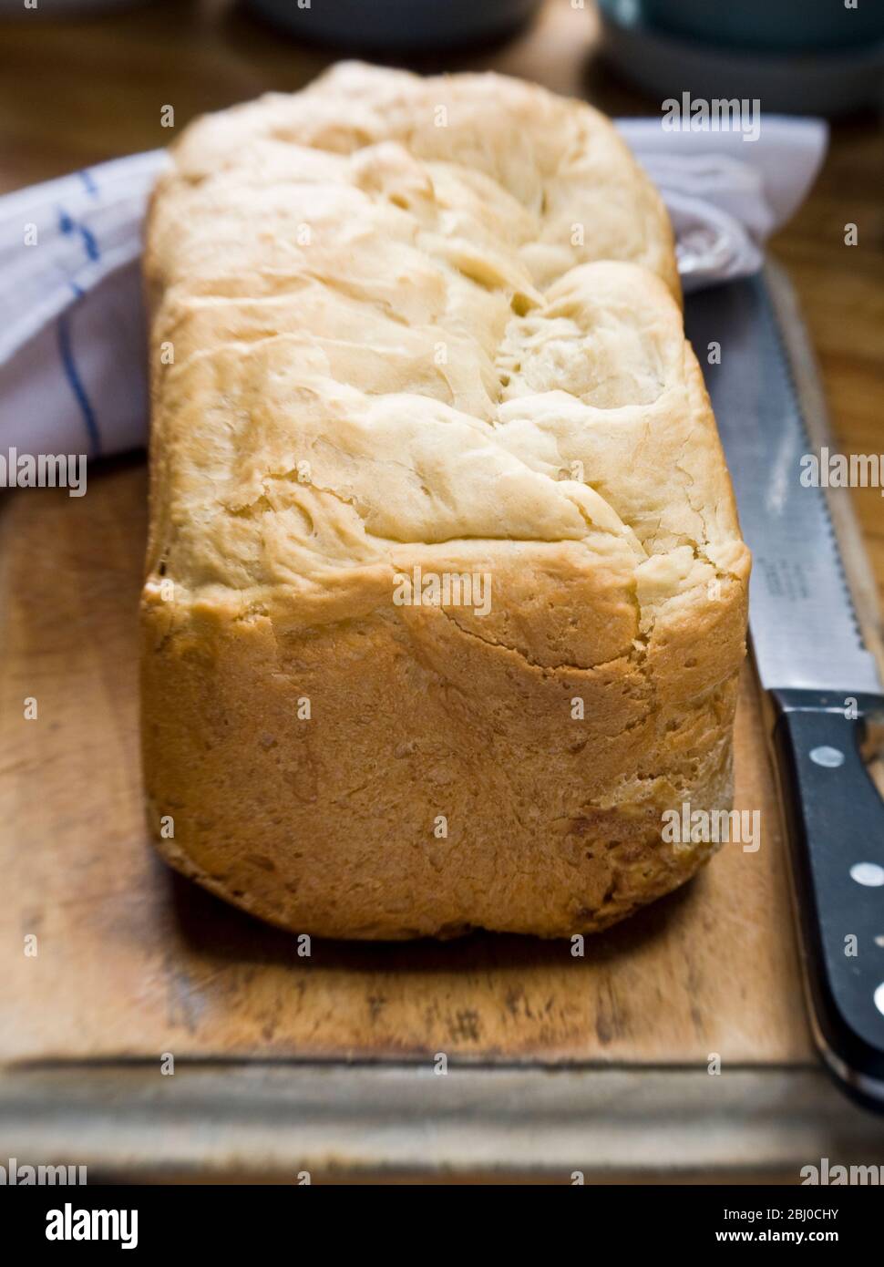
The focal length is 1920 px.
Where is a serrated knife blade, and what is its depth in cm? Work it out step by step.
Pixel: (776, 502)
Endpoints: (727, 285), (826, 688)
Size in the image = √((826 − 727)² + (688 − 285)²) = 415 px
Physical size ≈ 10.9 cm
Depth = focal length × physical size / size in the image = 1920 × 10.9 / 415 = 50.4 cm
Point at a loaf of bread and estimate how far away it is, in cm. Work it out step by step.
Pixel: (427, 513)
Endpoints: (395, 77), (458, 932)
Size in the image = √((458 − 395)² + (932 − 77)²) = 857 px
Physical size ≈ 18.3 cm
Depth = focal length × physical size / size in the image = 1920 × 18.3 / 857 = 41.0 cm
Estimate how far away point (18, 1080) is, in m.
0.401
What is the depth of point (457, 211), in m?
0.470
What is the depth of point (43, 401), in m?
0.528
